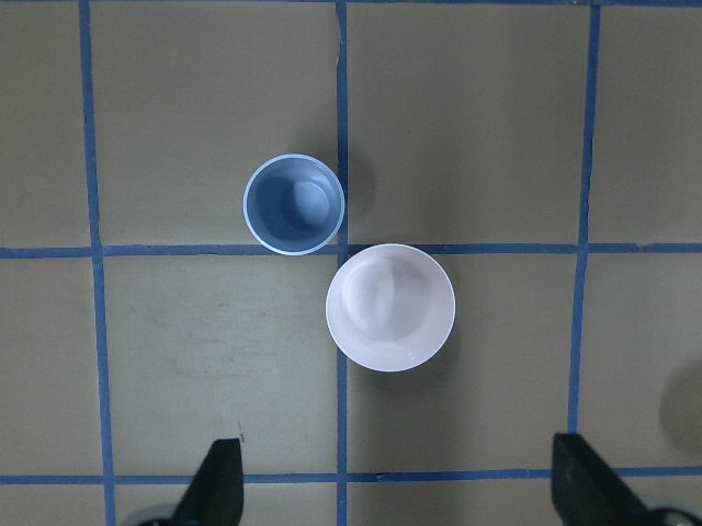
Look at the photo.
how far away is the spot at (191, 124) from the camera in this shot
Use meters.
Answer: roughly 0.485 m
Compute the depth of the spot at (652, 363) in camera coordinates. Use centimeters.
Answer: roughly 52.4 cm
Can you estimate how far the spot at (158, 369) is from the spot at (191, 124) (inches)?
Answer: roughly 9.6 in
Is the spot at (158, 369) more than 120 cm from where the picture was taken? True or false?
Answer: false
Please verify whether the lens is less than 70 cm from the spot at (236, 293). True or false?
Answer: true
